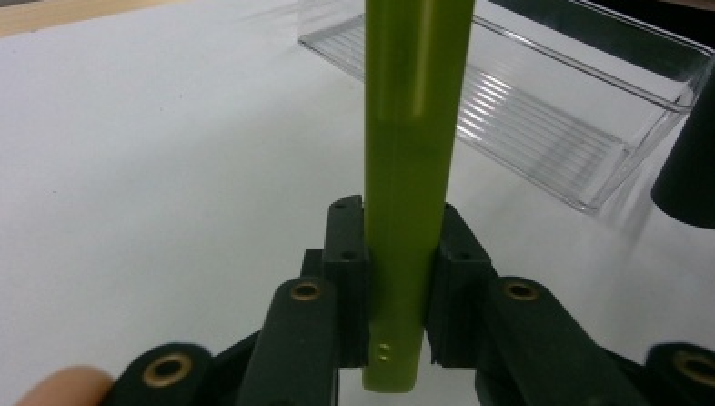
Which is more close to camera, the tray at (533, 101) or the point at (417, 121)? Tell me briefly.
The point at (417, 121) is in front.
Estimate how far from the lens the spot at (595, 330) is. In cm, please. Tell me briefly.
The spot at (595, 330) sits about 18.4 cm away.
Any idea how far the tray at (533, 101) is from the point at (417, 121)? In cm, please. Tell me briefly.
Roughly 28.4 cm.
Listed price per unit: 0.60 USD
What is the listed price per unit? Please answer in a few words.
0.60 USD
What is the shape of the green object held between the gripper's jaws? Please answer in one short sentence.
The green object is long and narrow with a rounded lower end.
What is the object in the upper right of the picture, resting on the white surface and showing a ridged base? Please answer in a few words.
A clear plastic tray
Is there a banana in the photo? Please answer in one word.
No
